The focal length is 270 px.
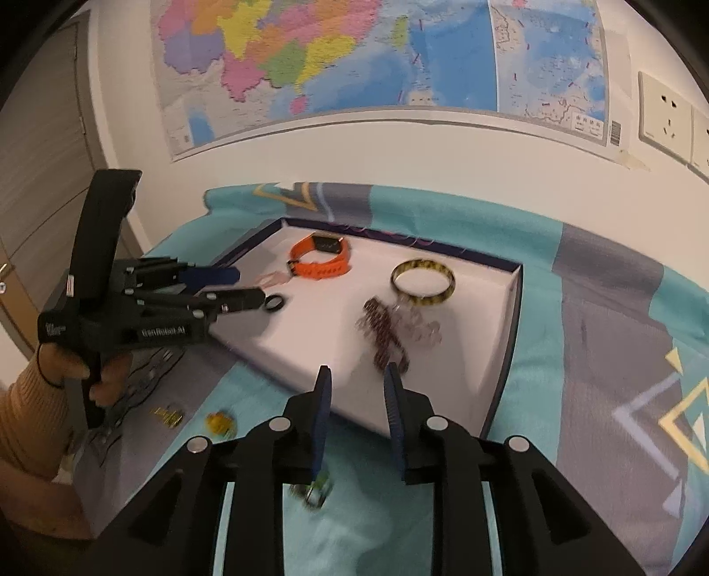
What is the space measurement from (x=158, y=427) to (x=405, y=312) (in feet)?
0.759

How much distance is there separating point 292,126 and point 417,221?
248mm

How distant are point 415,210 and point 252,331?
243 mm

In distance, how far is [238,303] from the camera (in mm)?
187

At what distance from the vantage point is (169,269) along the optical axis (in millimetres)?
191

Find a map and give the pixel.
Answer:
(354,58)

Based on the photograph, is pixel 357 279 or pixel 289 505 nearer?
pixel 289 505

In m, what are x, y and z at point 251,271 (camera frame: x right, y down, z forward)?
(-0.122, -0.041, 0.297)

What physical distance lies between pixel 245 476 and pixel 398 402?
0.188 feet

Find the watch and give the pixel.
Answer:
(321,257)

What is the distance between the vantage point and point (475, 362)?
184 millimetres

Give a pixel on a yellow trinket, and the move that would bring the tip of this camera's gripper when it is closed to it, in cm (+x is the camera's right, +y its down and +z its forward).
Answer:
(220, 422), offset (-9.9, 4.7, 3.4)

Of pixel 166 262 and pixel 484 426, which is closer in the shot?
pixel 484 426

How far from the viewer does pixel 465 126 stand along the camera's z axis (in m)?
0.243

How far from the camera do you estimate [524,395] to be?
6.20 inches

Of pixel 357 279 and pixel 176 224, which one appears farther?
pixel 176 224

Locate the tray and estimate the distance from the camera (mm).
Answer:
(500, 310), 216 mm

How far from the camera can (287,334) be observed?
22.7 centimetres

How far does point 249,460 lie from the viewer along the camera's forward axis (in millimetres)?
60

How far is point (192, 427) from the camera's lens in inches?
6.63

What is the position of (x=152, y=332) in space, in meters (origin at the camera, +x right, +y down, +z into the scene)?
(-0.114, 0.015, 0.120)

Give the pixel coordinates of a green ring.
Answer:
[317,490]
